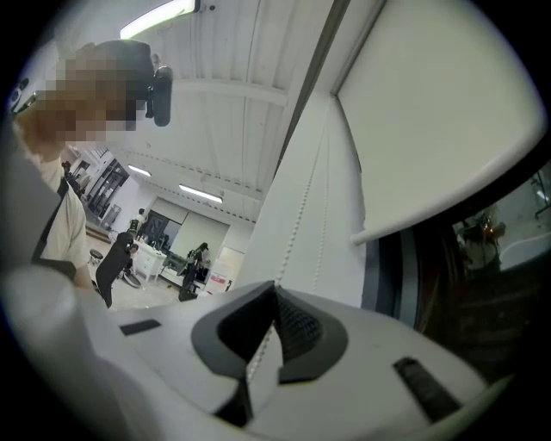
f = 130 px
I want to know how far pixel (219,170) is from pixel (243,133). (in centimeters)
105 centimeters.
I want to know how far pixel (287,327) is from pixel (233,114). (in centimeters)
186 centimeters.
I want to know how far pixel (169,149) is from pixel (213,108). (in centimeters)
164 centimeters.
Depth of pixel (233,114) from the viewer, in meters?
1.28 meters.
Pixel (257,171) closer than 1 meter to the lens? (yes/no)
No.
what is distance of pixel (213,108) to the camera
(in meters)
1.23 meters.
